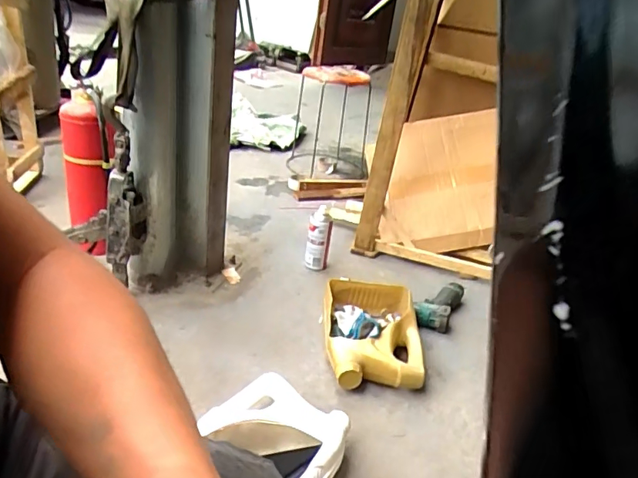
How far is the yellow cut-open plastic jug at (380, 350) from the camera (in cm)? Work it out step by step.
Endpoints: (348, 279), (348, 390)
True span ≈ 25.5 cm
Span in the image = 390 − 279 = 111 px
Focal length ≈ 500 px
Depth = focal length × true span / span in the image = 500 × 25.5 / 111 = 114.9 cm
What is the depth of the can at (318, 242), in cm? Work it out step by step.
Endpoints: (323, 204), (314, 270)
True span ≈ 18.6 cm
Span in the image = √((323 − 314)² + (270 − 204)²) = 67 px
Depth = focal length × true span / span in the image = 500 × 18.6 / 67 = 138.8 cm
